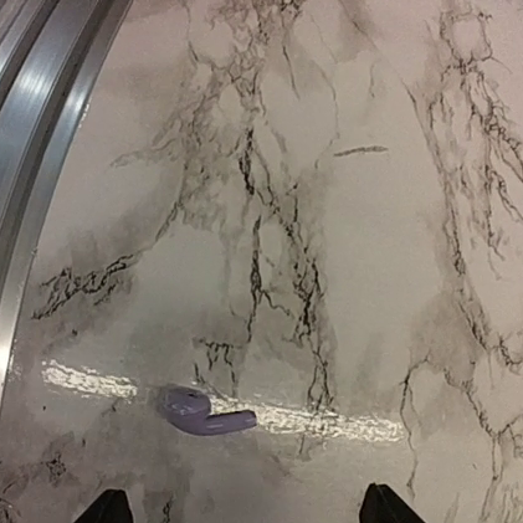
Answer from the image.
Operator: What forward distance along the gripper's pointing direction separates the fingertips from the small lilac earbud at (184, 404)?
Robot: Around 5.4 centimetres.
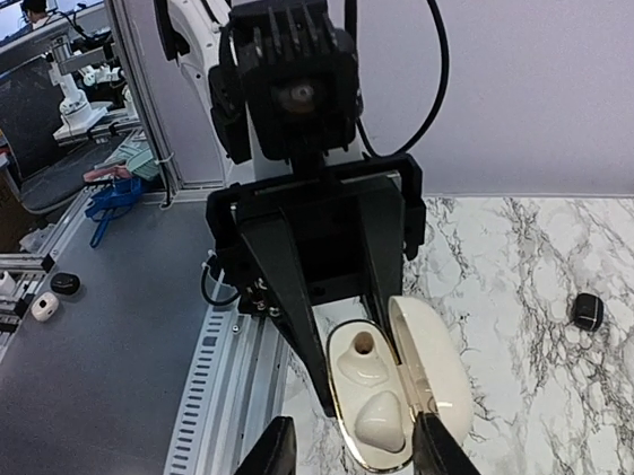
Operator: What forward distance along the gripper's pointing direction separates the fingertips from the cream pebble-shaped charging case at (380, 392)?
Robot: Around 2.1 centimetres.
